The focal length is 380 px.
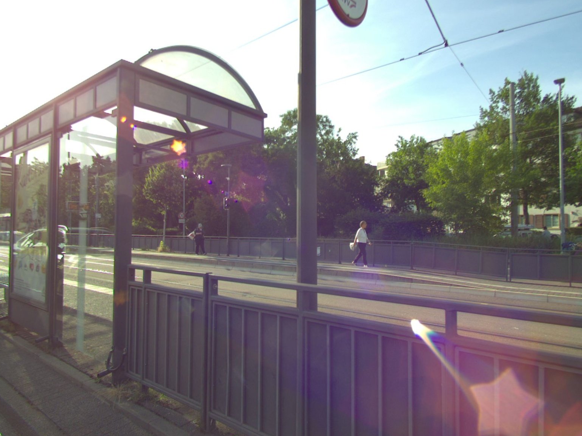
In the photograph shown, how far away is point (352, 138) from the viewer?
42.9m

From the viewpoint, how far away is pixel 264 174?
31.1 m

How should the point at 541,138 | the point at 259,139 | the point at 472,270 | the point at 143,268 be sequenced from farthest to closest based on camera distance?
the point at 541,138
the point at 143,268
the point at 472,270
the point at 259,139

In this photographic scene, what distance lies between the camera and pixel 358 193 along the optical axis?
105 feet

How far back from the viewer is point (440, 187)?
26.3 metres

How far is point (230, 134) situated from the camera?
4717mm

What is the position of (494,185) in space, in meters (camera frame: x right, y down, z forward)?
(12.67, -1.97, 24.69)

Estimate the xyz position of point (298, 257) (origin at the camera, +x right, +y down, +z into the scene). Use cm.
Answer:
(29, 165, 1637)

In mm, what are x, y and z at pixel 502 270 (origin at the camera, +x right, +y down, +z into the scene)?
(6334, 1535, 11877)

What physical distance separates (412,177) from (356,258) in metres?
17.9

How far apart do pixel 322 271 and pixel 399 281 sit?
8.23 ft

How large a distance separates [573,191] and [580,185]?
1.93 m

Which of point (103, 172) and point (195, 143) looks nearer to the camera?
point (195, 143)

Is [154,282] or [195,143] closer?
[195,143]

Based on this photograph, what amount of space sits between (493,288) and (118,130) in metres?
9.59

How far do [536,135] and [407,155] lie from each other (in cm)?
1241

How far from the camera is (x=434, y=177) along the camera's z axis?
2625cm

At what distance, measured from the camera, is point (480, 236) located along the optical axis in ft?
72.8

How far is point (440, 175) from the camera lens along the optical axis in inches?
1004

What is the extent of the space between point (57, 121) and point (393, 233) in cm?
2241

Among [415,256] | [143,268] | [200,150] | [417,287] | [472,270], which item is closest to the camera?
[200,150]

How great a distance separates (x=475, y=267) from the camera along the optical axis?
12328 mm

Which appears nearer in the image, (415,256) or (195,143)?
(195,143)
